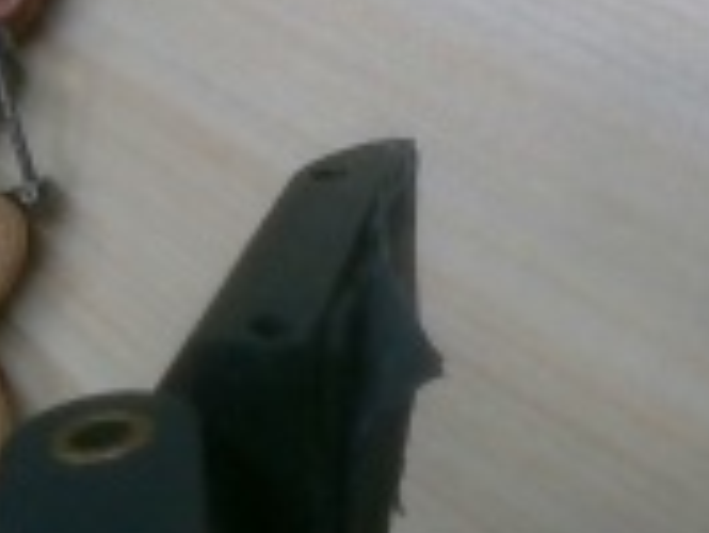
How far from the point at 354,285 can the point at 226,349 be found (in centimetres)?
1.2

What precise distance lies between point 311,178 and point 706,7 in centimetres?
6.8

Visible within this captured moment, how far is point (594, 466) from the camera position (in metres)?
0.137

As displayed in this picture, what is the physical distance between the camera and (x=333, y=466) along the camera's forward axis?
0.076 metres

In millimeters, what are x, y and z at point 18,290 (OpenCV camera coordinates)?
(-46, 3, 176)

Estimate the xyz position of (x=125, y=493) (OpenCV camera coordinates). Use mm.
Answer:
(-12, 12, 66)

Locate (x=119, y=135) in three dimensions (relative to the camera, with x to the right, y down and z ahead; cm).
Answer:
(-3.3, -1.9, 17.3)

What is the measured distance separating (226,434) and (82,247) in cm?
10.4

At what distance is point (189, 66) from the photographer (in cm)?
16.9

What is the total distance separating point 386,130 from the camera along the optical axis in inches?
6.10

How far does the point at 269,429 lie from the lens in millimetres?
73

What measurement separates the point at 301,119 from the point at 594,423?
5.7cm

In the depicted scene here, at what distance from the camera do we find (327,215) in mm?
88

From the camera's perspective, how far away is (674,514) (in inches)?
5.21

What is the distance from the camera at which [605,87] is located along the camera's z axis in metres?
0.142

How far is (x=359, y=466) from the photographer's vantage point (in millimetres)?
81
